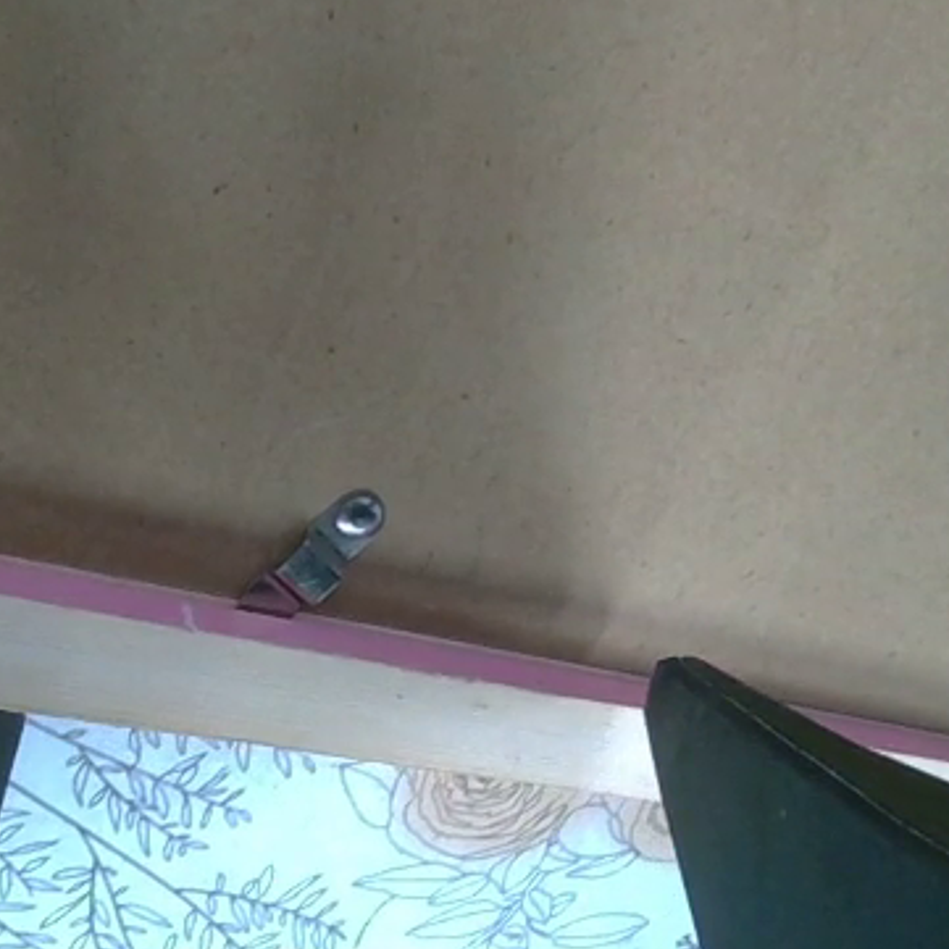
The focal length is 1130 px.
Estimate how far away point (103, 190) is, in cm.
12.6
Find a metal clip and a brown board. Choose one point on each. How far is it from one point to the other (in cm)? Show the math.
Metal clip: at (300, 579), depth: about 15.4 cm
Brown board: at (789, 237), depth: about 15.2 cm
Gap in the image plane: about 8.1 cm
Depth gap = 15.4 - 15.2 = 0.2 cm
Distance = sqrt(gap in the image plane^2 + depth gap^2) = sqrt(8.1^2 + 0.2^2) = 8.1 cm
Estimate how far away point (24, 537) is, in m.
0.14
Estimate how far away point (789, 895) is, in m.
0.10
